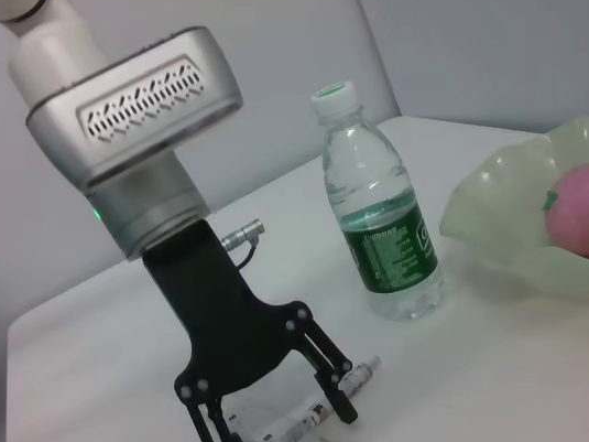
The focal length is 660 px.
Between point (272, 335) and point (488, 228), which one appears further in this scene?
point (488, 228)

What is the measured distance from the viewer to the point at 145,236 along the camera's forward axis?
0.349 meters

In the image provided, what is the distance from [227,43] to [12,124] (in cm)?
27.4

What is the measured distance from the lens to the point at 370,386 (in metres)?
0.439

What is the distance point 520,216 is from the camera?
0.522 m

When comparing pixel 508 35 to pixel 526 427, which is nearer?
pixel 526 427

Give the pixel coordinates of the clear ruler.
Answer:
[288,440]

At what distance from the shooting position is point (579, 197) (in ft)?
1.477

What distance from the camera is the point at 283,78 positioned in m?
0.897

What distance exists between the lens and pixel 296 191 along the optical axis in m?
0.845

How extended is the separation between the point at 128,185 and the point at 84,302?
1.568 ft

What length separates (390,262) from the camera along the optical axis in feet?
1.536

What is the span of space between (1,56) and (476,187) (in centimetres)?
54.7

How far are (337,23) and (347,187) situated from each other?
1.672 ft

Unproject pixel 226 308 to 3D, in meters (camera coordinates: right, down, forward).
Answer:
(-0.037, 0.048, 0.364)

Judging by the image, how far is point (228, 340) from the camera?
0.364 metres

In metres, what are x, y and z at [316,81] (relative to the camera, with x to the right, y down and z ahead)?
(0.030, -0.191, 0.916)

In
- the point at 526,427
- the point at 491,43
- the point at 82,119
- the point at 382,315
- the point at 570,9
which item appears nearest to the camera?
the point at 82,119
